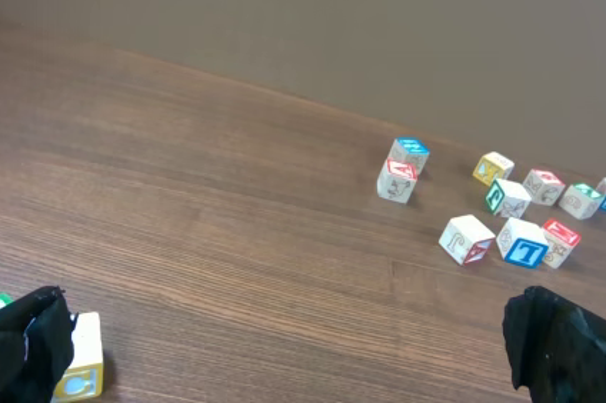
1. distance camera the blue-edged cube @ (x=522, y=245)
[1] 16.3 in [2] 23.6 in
[1] 16.3 in
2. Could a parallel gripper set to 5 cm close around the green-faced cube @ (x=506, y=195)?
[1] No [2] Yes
[2] Yes
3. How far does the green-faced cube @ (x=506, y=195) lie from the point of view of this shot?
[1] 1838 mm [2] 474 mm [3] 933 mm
[2] 474 mm
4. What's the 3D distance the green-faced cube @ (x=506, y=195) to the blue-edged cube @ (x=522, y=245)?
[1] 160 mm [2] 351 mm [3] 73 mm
[3] 73 mm
